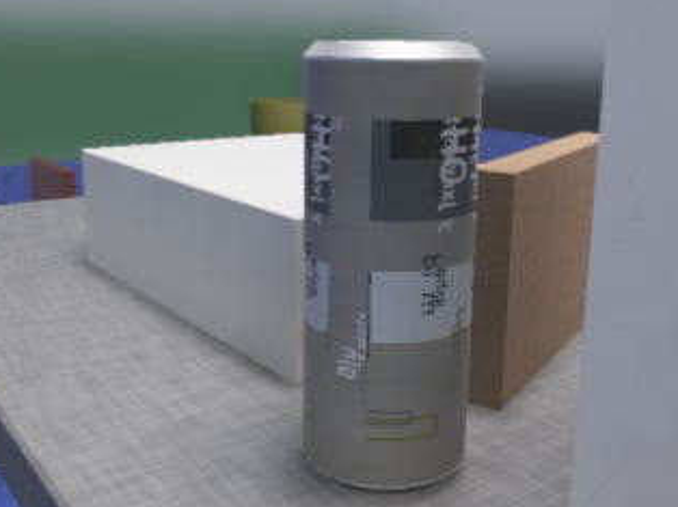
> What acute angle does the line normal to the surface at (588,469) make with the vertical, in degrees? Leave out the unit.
90
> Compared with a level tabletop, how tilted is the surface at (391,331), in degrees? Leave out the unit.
90
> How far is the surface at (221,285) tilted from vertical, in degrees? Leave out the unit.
0
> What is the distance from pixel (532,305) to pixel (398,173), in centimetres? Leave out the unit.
12.2
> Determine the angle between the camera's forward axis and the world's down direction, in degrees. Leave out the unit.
75
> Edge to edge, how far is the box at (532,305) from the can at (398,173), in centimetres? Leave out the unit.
2.6
